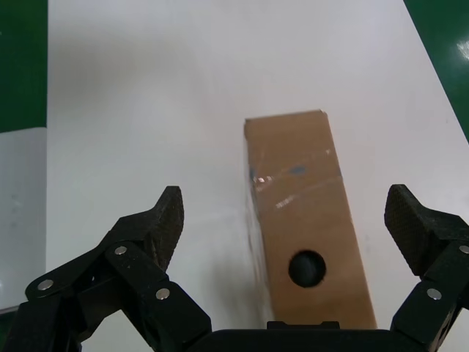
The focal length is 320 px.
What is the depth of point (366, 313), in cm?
15.6
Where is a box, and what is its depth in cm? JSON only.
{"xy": [312, 257], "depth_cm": 16.7}
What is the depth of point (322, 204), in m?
0.173
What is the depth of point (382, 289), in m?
0.395
